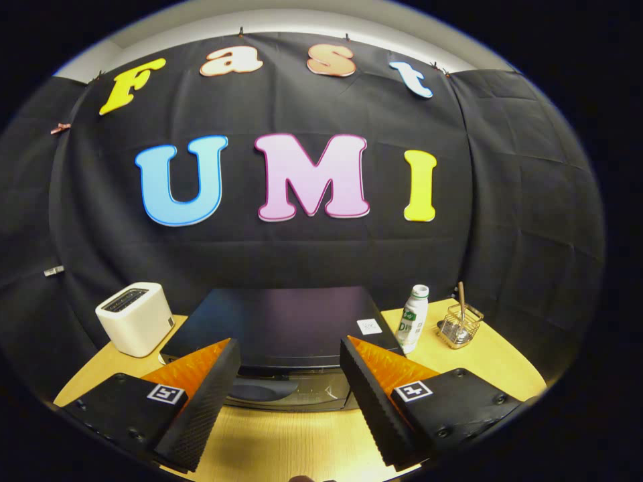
Is a green label visible? True or false?
Answer:
True.
At what distance from the camera does the black toaster oven at (287, 325) appear, in cm? If something is missing from the image, reply n/a.
Answer:
Roughly 29.5 centimeters.
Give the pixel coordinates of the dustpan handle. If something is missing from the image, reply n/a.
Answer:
n/a
Identify the one closer to the camera: point (424, 359) or point (440, 308).
Answer:
Point (424, 359).
